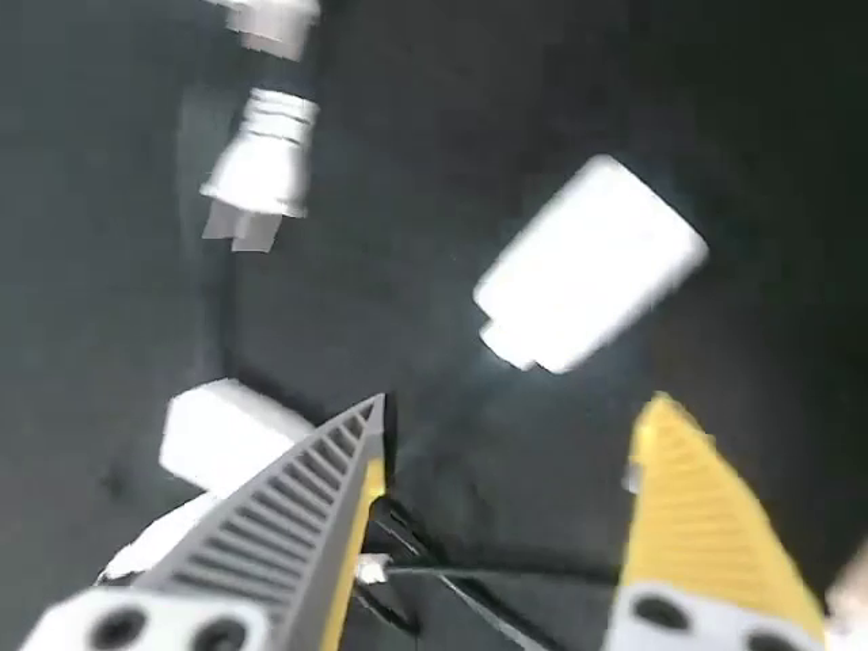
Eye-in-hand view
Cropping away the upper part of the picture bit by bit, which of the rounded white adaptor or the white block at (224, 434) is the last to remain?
the white block
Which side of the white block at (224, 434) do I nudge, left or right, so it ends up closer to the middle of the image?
left
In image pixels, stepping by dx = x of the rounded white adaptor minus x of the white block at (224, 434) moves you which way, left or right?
right
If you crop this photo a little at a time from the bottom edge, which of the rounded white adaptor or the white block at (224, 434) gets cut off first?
the white block
